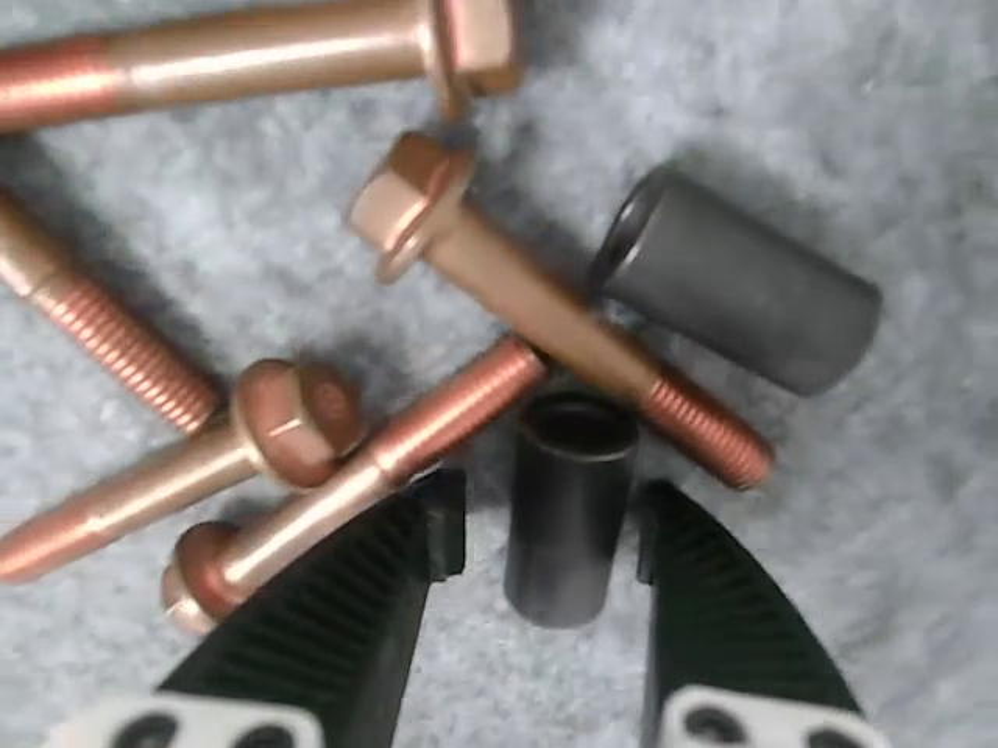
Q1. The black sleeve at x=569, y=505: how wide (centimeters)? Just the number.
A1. 1.7

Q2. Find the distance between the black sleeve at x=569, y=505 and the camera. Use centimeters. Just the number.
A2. 10.1

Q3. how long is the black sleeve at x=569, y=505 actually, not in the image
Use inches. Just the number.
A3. 1.5

